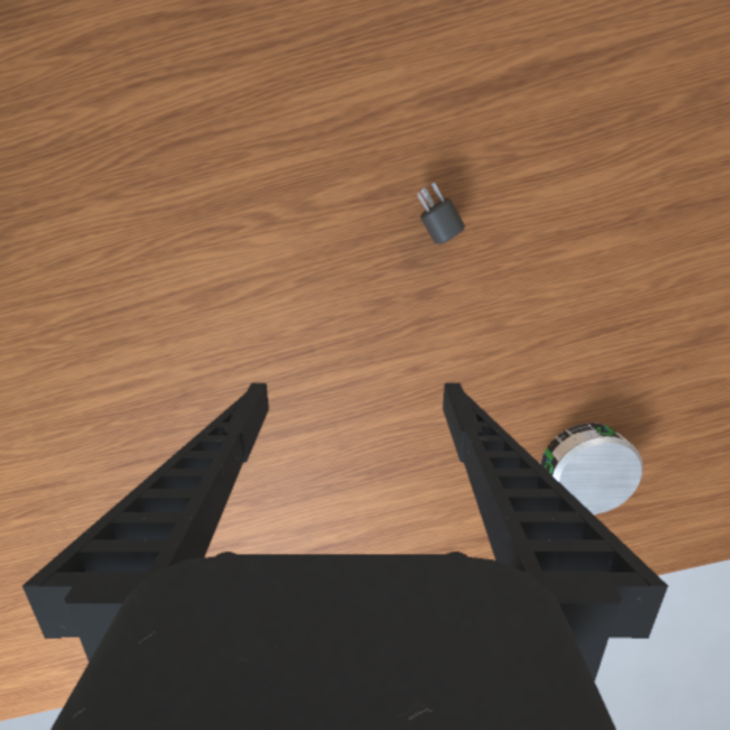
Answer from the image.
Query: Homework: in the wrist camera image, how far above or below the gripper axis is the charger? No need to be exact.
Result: 2 in up
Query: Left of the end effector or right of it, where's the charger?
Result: right
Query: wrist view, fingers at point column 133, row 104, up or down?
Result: up
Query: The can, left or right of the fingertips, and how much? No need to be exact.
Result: 8 in right
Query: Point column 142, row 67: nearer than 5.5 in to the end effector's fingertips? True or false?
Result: false
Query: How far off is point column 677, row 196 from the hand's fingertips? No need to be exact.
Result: 14 in
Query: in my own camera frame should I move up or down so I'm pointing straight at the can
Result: down
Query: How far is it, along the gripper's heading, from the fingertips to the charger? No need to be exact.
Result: 8 in
